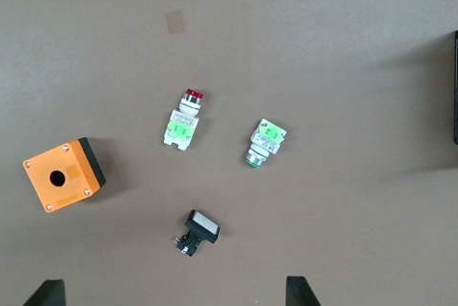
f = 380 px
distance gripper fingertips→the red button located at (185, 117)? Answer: 0.359m.
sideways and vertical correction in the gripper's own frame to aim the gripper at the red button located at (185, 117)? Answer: Left 0.012m, then up 0.069m.
